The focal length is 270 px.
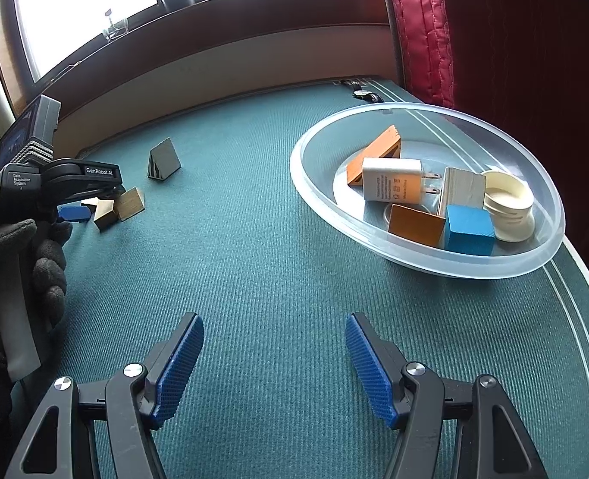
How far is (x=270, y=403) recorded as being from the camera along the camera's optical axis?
0.11 metres

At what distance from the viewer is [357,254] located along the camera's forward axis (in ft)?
0.54

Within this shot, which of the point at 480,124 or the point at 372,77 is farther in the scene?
the point at 372,77

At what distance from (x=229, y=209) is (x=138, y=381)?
169mm

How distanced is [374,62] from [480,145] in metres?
0.38

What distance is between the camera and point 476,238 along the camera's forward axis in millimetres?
124

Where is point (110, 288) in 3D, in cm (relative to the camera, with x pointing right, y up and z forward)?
(-14.7, -3.9, 17.3)

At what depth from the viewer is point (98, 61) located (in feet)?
1.25

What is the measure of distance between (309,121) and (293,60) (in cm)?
26.0

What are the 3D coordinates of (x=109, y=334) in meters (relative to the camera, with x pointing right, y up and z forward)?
(-0.128, -0.066, 0.143)

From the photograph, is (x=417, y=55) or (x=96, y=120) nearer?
(x=417, y=55)

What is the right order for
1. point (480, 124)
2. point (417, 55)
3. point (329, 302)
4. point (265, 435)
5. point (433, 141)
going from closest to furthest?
point (265, 435) < point (329, 302) < point (480, 124) < point (433, 141) < point (417, 55)

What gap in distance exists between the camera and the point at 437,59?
0.28 metres

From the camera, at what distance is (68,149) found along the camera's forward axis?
1.671ft

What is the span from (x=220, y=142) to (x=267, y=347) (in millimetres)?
280

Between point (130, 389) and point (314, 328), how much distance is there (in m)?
0.10

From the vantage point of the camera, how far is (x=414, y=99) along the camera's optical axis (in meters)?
0.35

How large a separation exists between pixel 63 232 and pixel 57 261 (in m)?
0.03

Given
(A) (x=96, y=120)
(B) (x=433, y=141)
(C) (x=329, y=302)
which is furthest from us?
(A) (x=96, y=120)

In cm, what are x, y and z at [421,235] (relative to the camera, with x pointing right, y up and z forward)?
(6.9, 0.3, 13.3)

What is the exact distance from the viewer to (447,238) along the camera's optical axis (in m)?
0.14

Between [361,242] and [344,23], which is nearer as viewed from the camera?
[361,242]

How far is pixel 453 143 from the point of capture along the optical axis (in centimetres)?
24.7
